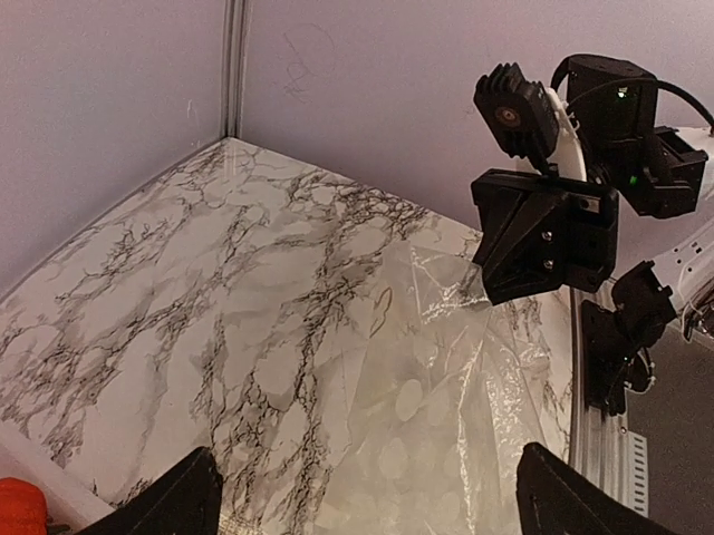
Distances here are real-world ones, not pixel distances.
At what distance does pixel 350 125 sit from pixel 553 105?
50.9cm

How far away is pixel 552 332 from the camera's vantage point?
48.7 cm

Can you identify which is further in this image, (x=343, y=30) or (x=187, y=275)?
(x=343, y=30)

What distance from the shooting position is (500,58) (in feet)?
1.56

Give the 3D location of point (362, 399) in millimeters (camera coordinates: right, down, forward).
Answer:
(-2, 126, 368)

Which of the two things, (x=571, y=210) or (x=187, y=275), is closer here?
(x=571, y=210)

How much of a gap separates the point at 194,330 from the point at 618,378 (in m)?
0.54

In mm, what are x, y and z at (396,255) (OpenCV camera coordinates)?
(46, -28, 535)

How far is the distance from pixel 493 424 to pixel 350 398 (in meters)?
0.16

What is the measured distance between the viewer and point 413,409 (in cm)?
36.9

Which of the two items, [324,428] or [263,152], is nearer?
[324,428]

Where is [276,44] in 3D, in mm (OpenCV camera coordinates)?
(-160, -421, 585)

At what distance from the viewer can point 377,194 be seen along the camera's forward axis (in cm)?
64.0

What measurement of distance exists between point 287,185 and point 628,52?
1.905 feet

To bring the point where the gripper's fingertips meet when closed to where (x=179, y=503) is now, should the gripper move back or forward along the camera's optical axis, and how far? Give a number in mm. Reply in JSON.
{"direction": "back", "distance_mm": 23}

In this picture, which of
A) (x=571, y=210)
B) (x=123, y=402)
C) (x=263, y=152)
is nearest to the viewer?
(x=571, y=210)

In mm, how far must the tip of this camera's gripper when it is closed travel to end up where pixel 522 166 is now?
227

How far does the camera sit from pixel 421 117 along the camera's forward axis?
58.2cm

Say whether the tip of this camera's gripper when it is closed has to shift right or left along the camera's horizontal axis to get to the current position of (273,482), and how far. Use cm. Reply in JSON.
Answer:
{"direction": "left", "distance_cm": 8.0}

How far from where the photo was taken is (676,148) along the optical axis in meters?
0.24

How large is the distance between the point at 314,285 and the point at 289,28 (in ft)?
1.52

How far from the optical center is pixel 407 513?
291mm

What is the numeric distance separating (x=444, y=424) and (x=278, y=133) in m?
0.61

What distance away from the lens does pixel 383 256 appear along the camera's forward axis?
0.53 m

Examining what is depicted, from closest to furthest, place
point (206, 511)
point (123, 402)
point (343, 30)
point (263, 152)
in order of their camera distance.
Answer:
1. point (206, 511)
2. point (123, 402)
3. point (343, 30)
4. point (263, 152)

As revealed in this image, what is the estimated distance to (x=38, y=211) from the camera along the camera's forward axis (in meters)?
0.37

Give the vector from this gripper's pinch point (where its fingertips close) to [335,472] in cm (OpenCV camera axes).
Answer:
(-2.7, 12.5, 21.6)
